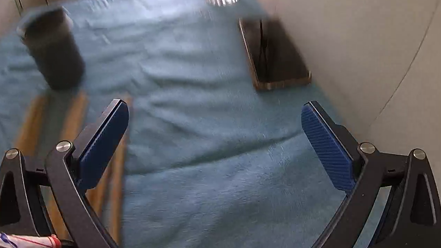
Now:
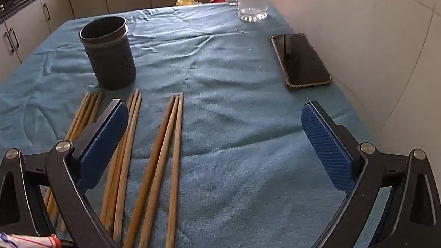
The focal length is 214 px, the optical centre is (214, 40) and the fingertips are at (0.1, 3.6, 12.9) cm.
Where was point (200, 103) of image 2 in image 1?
[149, 108]
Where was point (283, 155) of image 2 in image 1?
[244, 180]
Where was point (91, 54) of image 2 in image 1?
[34, 53]
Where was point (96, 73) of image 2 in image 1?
[43, 73]
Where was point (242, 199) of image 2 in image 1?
[191, 234]
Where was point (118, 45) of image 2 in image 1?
[63, 41]
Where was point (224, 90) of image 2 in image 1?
[178, 91]
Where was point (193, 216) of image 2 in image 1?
out of view
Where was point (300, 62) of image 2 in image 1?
[275, 53]
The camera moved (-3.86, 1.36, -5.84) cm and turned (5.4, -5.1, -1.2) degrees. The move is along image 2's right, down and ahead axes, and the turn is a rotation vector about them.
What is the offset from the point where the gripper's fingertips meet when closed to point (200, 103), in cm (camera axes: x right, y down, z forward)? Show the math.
Same point in image 1: (149, 108)
Lens distortion: too large to triangulate
Estimated depth ≈ 29.5 cm
Right of the camera ≈ -2.0 cm
Down from the camera ≈ 9.0 cm
From the fingertips = (right, down, depth) − fingertips = (-2.0, 9.0, 29.5) − (0.1, 3.6, 12.9) = (-2.1, 5.4, 16.6) cm
Between the fingers? no
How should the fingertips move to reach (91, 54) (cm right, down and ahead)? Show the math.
Same point in image 1: (34, 53)
Lens distortion: too large to triangulate
Estimated depth ≈ 29.0 cm
Right of the camera ≈ -19.1 cm
Down from the camera ≈ 2.2 cm
From the fingertips = (right, down, depth) − fingertips = (-19.1, 2.2, 29.0) − (0.1, 3.6, 12.9) = (-19.2, -1.4, 16.1) cm
Between the fingers? no
